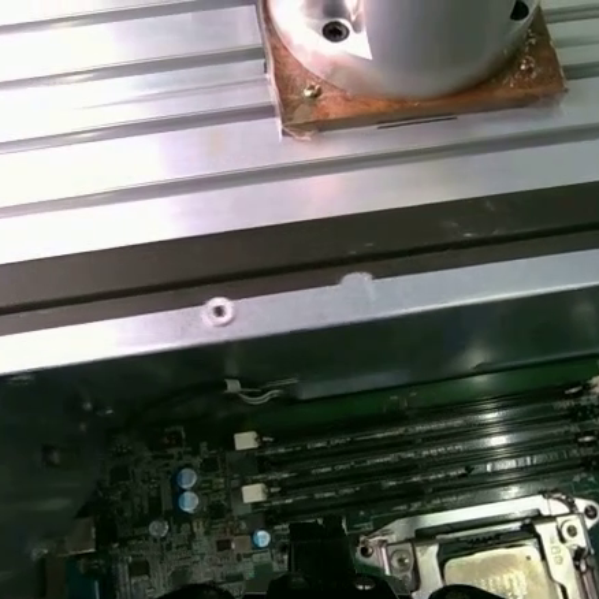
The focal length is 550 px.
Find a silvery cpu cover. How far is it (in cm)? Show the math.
Location: (475, 525)
Edges: (380, 529), (595, 568)
Apparent size = √((595 - 380)² + (568 - 529)²) = 219 px
Real size ≈ 8.5 cm
Depth = focal length × real size / apparent size = 550 × 8.5 / 219 = 21.3 cm
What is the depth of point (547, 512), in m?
0.22
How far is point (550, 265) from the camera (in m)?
0.09
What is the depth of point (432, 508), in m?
0.22
